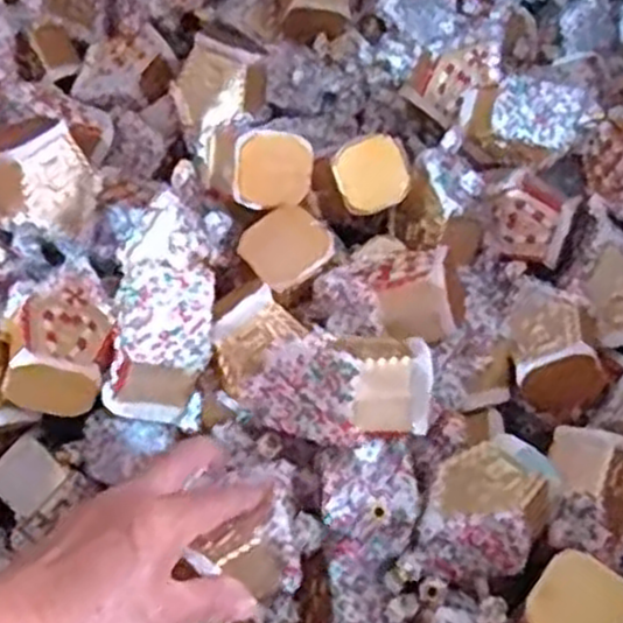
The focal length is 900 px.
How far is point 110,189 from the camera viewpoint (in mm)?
615

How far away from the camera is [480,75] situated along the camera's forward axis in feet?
2.25

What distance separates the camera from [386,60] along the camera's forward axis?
73.9 centimetres

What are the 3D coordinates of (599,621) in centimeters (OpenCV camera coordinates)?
(14.7, 15.8, 46.7)

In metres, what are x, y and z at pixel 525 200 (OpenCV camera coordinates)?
(0.152, -0.079, 0.639)

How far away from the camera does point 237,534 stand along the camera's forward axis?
456 mm

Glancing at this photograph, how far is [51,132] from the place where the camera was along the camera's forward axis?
555 mm

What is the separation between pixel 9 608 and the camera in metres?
0.36

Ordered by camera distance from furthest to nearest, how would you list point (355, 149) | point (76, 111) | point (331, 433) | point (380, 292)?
point (76, 111) > point (355, 149) > point (380, 292) > point (331, 433)

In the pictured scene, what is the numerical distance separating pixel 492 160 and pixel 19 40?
1.227ft

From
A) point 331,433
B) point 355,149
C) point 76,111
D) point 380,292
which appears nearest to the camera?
point 331,433

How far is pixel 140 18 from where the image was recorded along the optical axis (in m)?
0.70

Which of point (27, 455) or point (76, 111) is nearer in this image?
point (27, 455)

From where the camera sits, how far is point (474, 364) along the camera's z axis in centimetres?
54.2

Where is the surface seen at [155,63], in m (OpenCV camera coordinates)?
(-0.122, -0.195, 0.703)

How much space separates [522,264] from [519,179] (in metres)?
0.06

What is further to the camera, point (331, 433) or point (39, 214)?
point (39, 214)

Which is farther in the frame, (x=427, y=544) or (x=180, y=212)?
(x=180, y=212)

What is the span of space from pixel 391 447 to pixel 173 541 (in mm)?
142

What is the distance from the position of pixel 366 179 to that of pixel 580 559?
26.6 centimetres

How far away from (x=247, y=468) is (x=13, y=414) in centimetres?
15.3

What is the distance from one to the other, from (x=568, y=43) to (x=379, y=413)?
455mm

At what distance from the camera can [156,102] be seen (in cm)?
70.1
